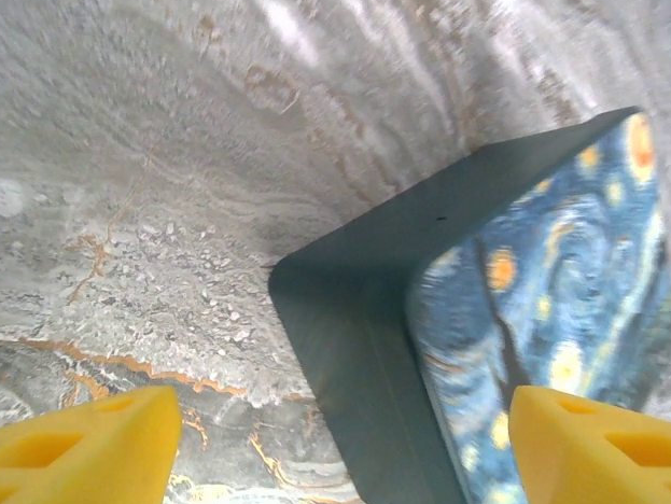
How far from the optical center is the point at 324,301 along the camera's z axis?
12.9 centimetres

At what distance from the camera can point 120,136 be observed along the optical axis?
0.430 ft

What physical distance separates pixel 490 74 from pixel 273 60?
0.14 meters

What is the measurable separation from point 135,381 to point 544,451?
0.384 ft

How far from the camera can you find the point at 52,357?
0.397 ft

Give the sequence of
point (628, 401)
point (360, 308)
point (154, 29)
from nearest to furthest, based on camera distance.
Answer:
point (360, 308), point (154, 29), point (628, 401)

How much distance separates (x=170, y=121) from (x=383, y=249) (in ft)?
0.27

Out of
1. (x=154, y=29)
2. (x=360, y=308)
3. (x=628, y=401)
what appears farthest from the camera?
(x=628, y=401)

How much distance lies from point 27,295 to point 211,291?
2.08 inches

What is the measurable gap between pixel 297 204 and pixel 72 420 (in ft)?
0.37

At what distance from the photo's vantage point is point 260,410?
0.16 m

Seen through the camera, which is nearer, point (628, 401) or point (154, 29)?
point (154, 29)

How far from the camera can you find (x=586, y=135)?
163mm

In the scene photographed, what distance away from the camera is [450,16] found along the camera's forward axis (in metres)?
0.22

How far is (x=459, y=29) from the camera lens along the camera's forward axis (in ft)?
0.75

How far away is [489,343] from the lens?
119 mm

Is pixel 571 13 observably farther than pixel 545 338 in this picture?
Yes

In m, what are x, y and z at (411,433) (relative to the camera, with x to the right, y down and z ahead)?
(0.022, 0.052, 0.120)

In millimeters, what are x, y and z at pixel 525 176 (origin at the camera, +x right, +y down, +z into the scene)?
(64, -26, 141)

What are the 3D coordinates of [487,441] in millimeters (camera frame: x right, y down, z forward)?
(43, 54, 119)

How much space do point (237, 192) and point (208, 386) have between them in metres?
0.07

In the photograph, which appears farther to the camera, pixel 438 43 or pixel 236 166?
pixel 438 43

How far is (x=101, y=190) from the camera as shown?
0.13 metres
